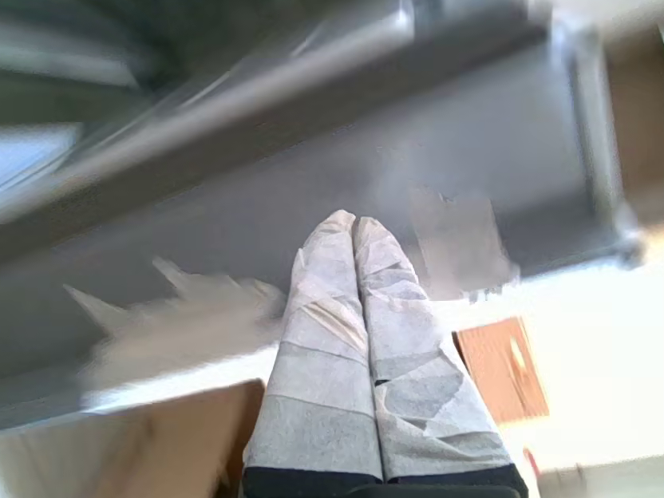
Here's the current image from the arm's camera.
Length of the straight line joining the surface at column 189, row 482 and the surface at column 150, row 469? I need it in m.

0.16 m

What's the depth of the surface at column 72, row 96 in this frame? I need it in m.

0.60 m

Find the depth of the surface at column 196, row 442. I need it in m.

1.26 m

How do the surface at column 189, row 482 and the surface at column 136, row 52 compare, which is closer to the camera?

the surface at column 136, row 52

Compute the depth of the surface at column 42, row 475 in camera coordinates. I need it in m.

1.20 m

